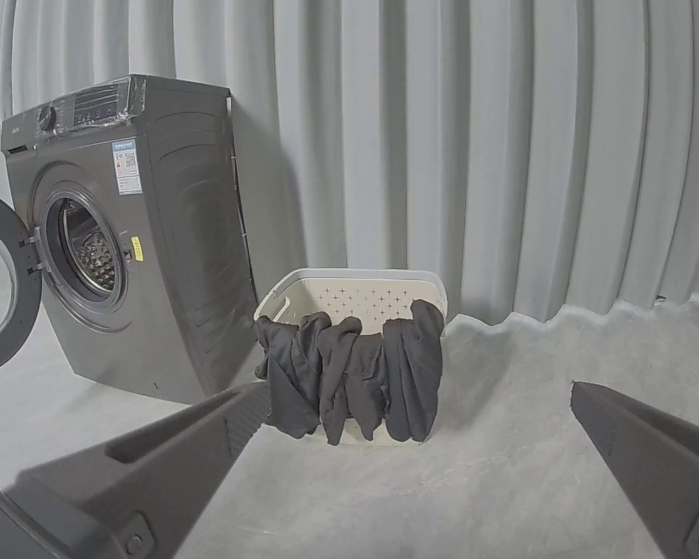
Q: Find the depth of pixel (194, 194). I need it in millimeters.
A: roughly 787 millimeters
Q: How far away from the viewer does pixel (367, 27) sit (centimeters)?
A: roughly 74.5 centimeters
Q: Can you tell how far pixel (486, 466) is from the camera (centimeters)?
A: roughly 65.5 centimeters
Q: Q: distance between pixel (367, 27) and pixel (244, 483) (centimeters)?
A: roughly 119.1 centimeters
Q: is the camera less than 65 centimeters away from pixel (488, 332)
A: no
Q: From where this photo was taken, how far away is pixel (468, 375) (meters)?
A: roughly 0.926 meters
